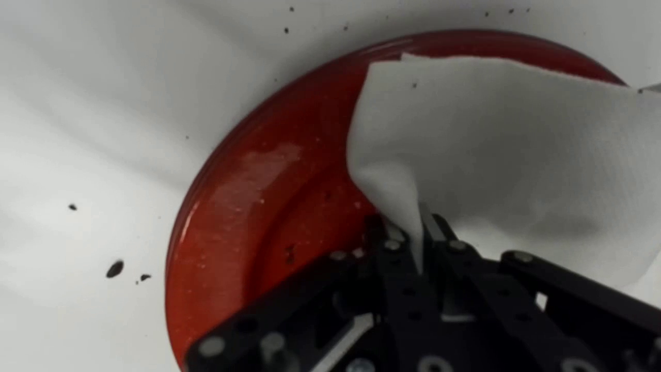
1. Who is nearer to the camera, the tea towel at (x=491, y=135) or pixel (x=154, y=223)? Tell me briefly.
The tea towel at (x=491, y=135) is nearer.
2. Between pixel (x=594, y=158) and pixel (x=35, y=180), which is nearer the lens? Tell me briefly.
Going with pixel (x=594, y=158).
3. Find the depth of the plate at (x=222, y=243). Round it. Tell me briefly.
16 cm.
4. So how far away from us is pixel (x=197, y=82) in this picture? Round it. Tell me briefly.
Close to 16 cm.
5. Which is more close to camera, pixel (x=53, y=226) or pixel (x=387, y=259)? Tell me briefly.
Pixel (x=387, y=259) is closer.
